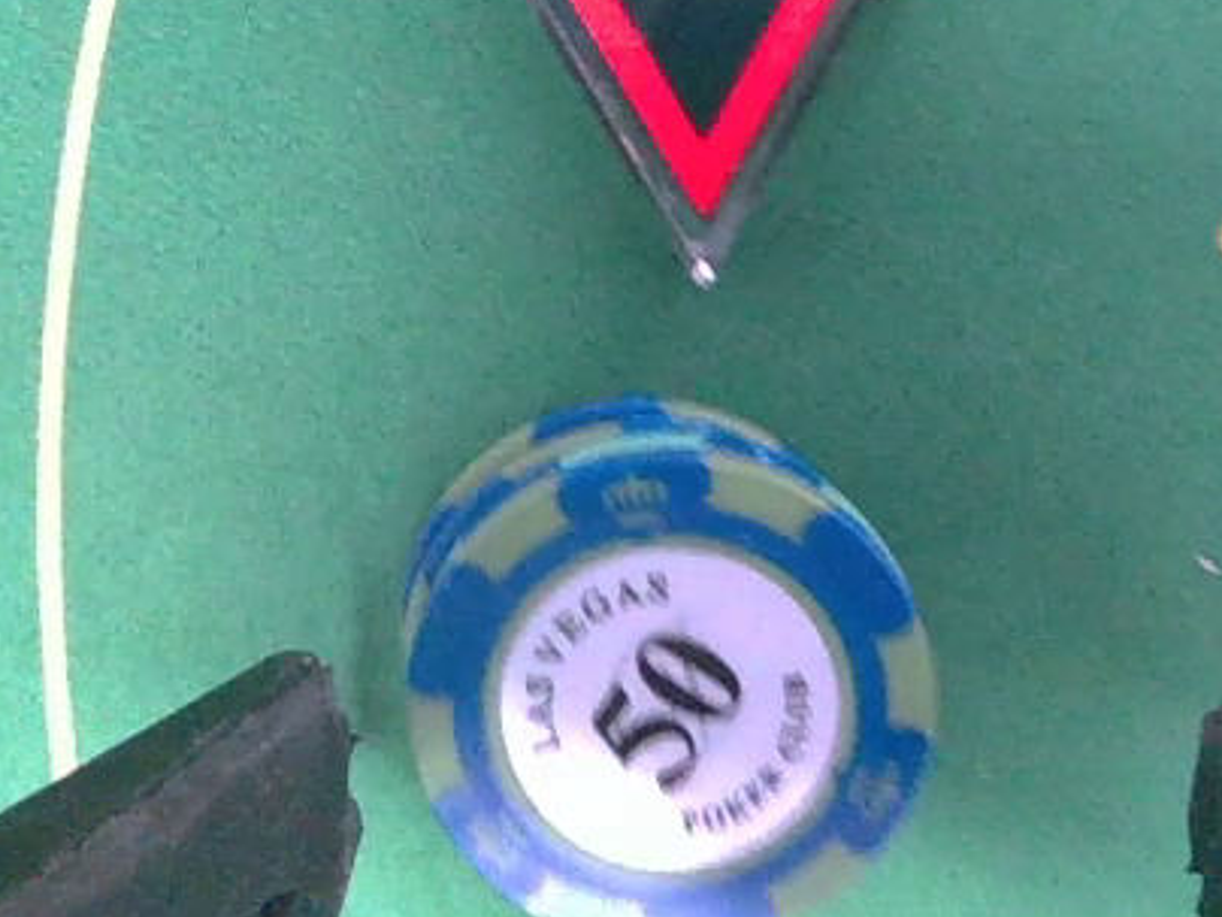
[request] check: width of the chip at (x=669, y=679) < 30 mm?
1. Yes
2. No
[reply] 2.
